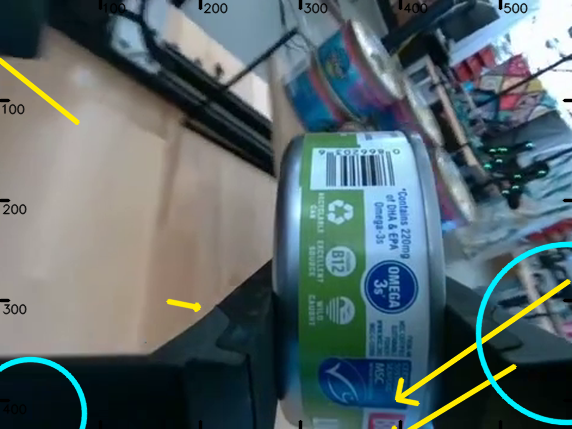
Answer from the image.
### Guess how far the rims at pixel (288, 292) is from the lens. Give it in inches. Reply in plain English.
From the viewpoint of this photo, the rims at pixel (288, 292) are 3.2 inches away.

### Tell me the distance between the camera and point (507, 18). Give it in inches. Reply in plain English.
From where the picture was taken, point (507, 18) is about 130.3 inches away.

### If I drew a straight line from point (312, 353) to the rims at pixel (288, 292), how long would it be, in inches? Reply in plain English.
The estimated distance from the rims at pixel (288, 292) to point (312, 353) is 0.5 inches.

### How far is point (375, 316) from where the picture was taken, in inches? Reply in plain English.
The distance between the lens and point (375, 316) is 3.0 inches.

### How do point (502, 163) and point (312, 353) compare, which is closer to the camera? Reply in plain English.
Between point (502, 163) and point (312, 353), the one more in the foreground is point (312, 353).

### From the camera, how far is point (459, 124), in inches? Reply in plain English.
The depth at point (459, 124) is 124.3 inches.

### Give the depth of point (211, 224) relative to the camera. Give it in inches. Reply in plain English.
Point (211, 224) has a depth from the camera of 16.9 inches.

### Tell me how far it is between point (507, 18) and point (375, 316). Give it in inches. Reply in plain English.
Measured point to point, point (507, 18) and point (375, 316) are 163.4 inches apart.

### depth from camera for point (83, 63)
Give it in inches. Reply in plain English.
The depth at point (83, 63) is 15.2 inches.

